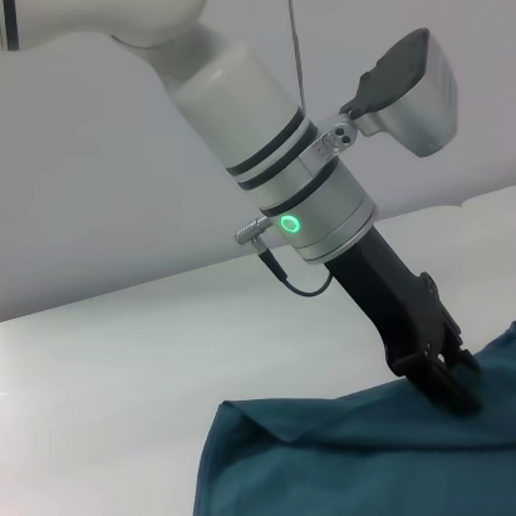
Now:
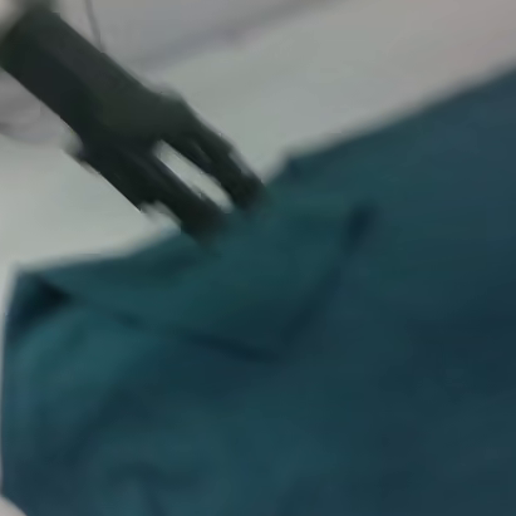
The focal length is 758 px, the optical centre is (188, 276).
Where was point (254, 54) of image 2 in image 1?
[481, 221]
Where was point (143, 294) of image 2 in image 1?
[353, 446]
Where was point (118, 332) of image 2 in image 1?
[324, 481]
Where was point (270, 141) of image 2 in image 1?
[500, 306]
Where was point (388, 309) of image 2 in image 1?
out of view
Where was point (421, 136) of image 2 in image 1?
out of view
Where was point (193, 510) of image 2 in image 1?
out of view
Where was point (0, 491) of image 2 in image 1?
out of view
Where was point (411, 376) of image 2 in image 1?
out of view
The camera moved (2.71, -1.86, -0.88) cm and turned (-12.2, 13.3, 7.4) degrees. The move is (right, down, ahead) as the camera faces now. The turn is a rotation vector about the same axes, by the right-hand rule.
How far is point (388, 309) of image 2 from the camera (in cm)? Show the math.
In image 1: out of view, so can't triangulate
Depth: about 48.5 cm
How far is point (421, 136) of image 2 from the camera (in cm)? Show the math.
In image 1: out of view, so can't triangulate
Depth: about 65.2 cm
